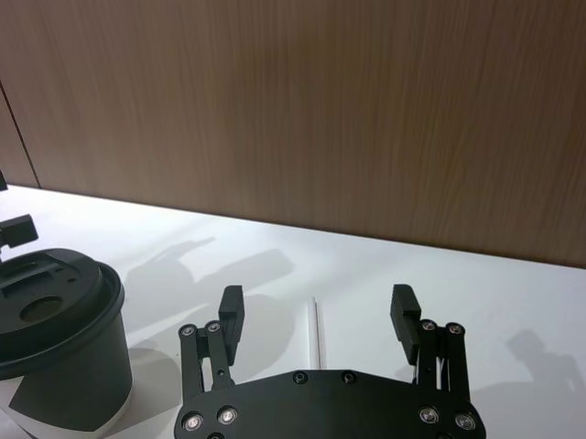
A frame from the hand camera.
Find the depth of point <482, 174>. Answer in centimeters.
About 36.8 cm
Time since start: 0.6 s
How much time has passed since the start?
0.6 seconds
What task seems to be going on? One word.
Grasping
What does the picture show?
A black two-fingered gripper is over a white surface with a thin white stick and a dark-lidded cup, in front of a wood-grain panel.
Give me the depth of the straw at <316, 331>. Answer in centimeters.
About 31.6 cm
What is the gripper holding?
The gripper in front is open and holding nothing.
